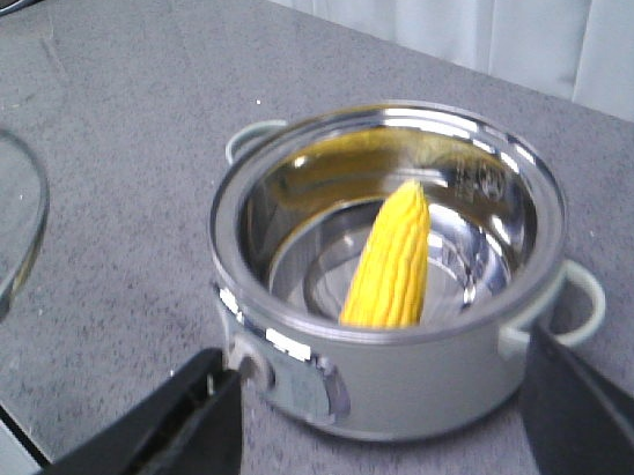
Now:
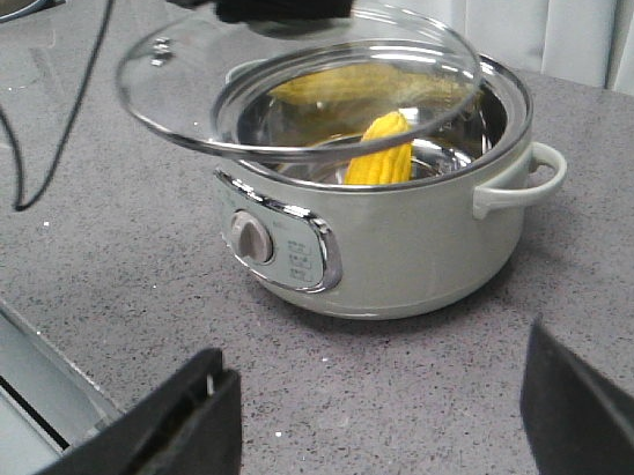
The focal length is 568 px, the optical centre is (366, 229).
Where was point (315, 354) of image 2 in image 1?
[320, 472]
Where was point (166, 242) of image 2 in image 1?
[164, 316]
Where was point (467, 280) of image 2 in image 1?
[487, 405]
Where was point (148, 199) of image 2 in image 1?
[147, 258]
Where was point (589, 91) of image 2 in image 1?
[624, 128]
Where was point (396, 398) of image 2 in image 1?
out of view
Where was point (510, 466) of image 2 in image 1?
out of view
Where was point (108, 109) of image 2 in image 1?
[107, 136]
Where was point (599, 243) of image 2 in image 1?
[631, 335]
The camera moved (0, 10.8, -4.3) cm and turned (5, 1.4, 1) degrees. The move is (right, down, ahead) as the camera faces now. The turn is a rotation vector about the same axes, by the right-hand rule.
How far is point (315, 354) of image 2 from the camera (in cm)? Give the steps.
In image 1: (320, 472)
Lens distortion: small
With the camera's turn undone = (320, 472) rotated by (-5, -1.4, -1) degrees = (309, 535)
Shift in y = 535 - 354 = 181 px
Pixels from centre = 535 - 229 = 306 px
Depth = (focal length * move down - pixels from centre * move ahead) / shift = (568 * 10.8 - 306 * (-4.3)) / 181 = (6134.4 - (-1315.8)) / 181 = 7450.2 / 181 = 41.2 cm
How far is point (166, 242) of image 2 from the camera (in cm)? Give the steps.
In image 1: (164, 316)
Lens distortion: small
With the camera's turn undone = (164, 316) rotated by (-5, -1.4, -1) degrees = (146, 372)
Shift in y = 372 - 242 = 130 px
Pixels from centre = 372 - 229 = 143 px
Depth = (focal length * move down - pixels from centre * move ahead) / shift = (568 * 10.8 - 143 * (-4.3)) / 130 = (6134.4 - (-614.9)) / 130 = 6749.3 / 130 = 51.9 cm
